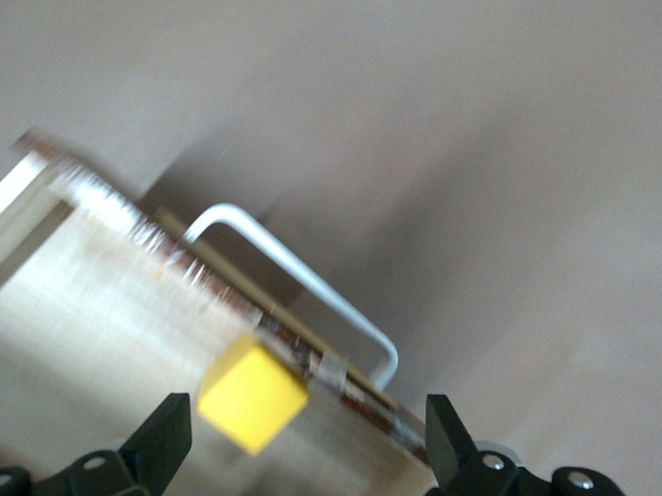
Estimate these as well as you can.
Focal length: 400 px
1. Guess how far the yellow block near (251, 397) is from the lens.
245 millimetres.
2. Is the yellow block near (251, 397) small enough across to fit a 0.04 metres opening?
No.
